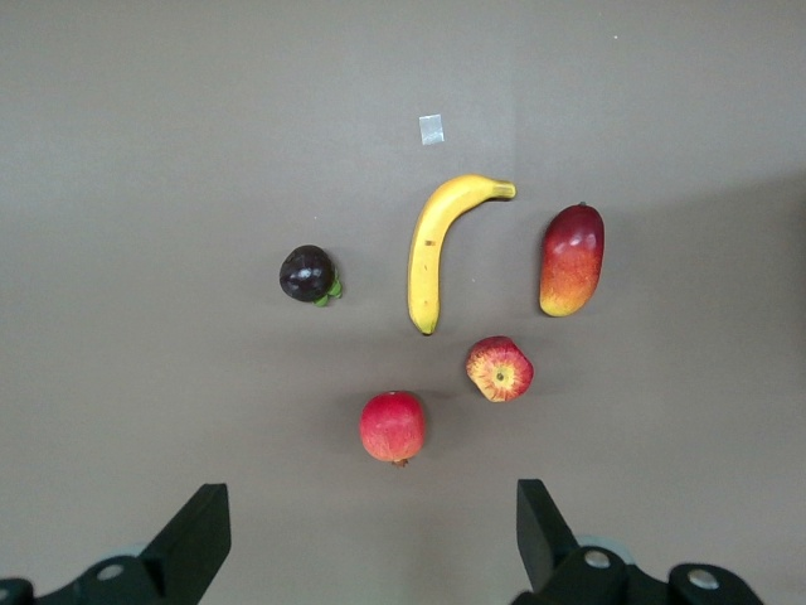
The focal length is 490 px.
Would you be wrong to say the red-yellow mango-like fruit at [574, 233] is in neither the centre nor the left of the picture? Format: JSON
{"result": "no"}
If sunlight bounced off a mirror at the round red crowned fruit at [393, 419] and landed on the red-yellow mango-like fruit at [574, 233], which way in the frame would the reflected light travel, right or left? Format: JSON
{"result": "right"}
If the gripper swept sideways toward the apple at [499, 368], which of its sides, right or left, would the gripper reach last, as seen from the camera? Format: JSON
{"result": "right"}
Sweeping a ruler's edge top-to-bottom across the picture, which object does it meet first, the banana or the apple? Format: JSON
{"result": "the banana"}
